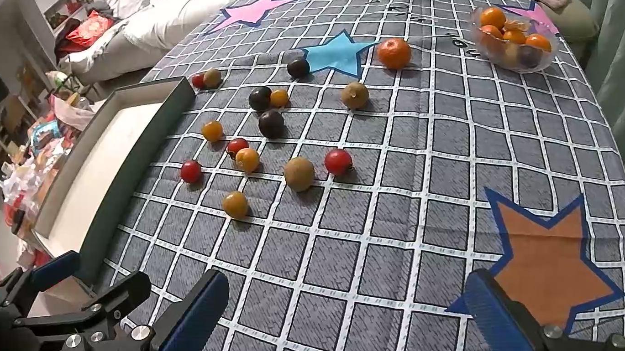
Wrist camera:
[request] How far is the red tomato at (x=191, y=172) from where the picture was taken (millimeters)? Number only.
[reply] 243
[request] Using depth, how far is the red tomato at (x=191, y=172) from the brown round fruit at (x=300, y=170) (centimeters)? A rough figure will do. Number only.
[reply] 12
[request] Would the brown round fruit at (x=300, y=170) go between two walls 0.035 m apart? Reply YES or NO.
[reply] YES
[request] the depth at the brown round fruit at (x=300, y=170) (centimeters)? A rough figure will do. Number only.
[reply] 22
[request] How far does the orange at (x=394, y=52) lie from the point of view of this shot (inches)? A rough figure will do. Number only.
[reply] 11
